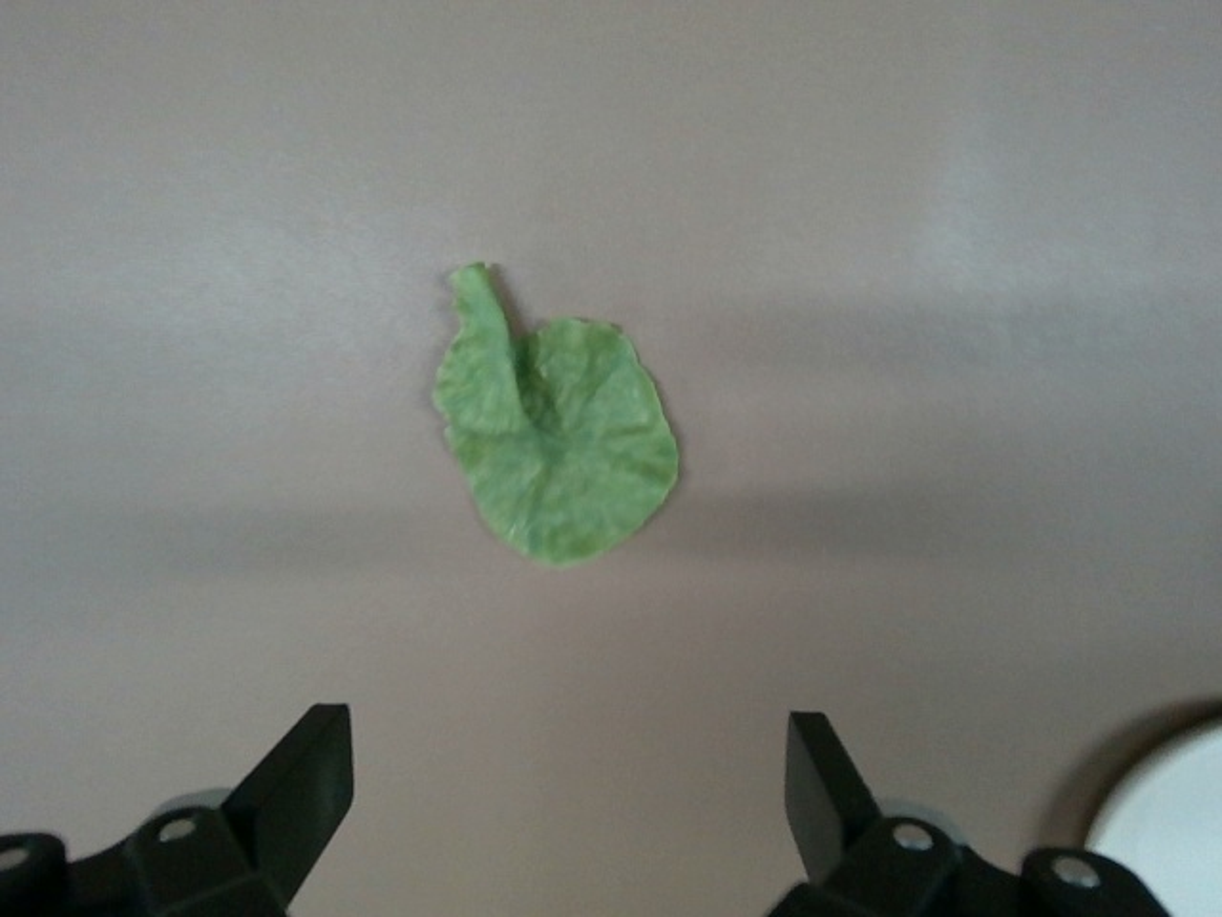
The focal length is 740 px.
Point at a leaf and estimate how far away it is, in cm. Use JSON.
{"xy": [558, 434], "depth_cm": 35.0}
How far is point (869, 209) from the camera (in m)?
0.34
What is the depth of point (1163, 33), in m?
0.33
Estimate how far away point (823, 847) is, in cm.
12.2
